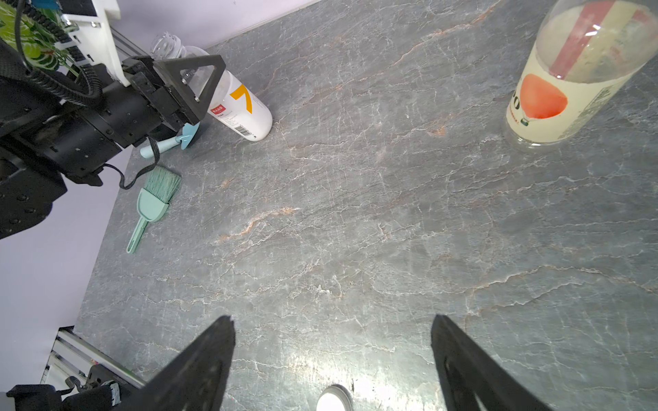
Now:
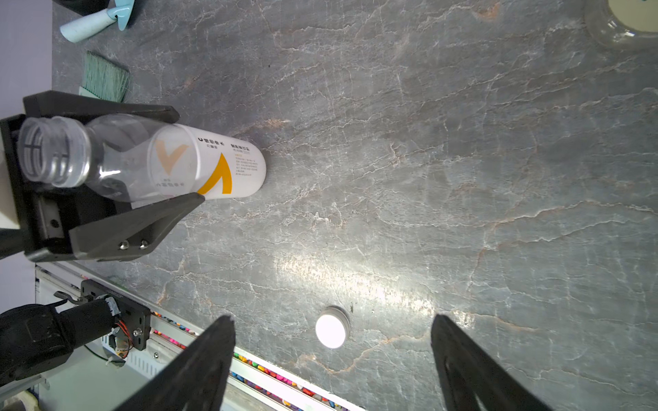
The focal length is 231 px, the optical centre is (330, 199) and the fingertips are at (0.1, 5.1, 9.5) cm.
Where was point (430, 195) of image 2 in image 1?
[415, 265]
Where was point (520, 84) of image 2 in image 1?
[469, 176]
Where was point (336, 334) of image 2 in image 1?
out of view
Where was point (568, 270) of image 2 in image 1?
[548, 333]
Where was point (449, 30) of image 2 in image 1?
[413, 143]
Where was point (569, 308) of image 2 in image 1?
[561, 375]
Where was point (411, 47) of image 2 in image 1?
[388, 155]
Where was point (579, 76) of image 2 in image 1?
[510, 170]
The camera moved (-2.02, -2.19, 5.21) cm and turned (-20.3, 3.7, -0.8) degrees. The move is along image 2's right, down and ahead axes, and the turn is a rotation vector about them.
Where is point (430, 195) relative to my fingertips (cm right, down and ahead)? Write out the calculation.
In image 1: (415, 265)
Lens distortion: small
Corrected for the turn = (415, 265) rotated by (20.3, -3.7, 0.8) degrees = (395, 182)
Shift in x = 395 − 430 = -35 px
Pixels from centre = 395 − 330 = 65 px
Depth = (focal length × move right − pixels from centre × move ahead) ÷ shift = (231 × (-2.02) − 65 × 5.21) ÷ (-35) = (-466.62 − 338.65) ÷ (-35) = -805.27 ÷ (-35) = 23.0 cm
Right of the camera = (x − centre x) × depth ÷ focal length = (430 − 330) × 23.0 ÷ 231 = 10.0 cm
Down from the camera = (y − centre y) × depth ÷ focal length = (195 − 199) × 23.0 ÷ 231 = -0.4 cm
Offset = (right, down, depth) − fingertips = (10.0, -0.4, 23.0) − (0.1, 5.1, 9.5) = (9.9, -5.5, 13.5) cm
Between the fingers? no
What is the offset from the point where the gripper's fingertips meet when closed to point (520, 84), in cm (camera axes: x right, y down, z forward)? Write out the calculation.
In image 1: (469, 176)
Lens distortion: small
Corrected for the turn = (469, 176) rotated by (20.3, -3.7, 0.8) degrees = (463, 91)
Shift in x = 463 − 520 = -57 px
Pixels from centre = 463 − 330 = 133 px
Depth = (focal length × move right − pixels from centre × move ahead) ÷ shift = (231 × (-2.02) − 133 × 5.21) ÷ (-57) = (-466.62 − 692.93) ÷ (-57) = -1159.55 ÷ (-57) = 20.3 cm
Right of the camera ≈ 16.7 cm
Down from the camera ≈ -9.5 cm
Offset = (right, down, depth) − fingertips = (16.7, -9.5, 20.3) − (0.1, 5.1, 9.5) = (16.6, -14.6, 10.8) cm
Between the fingers? no
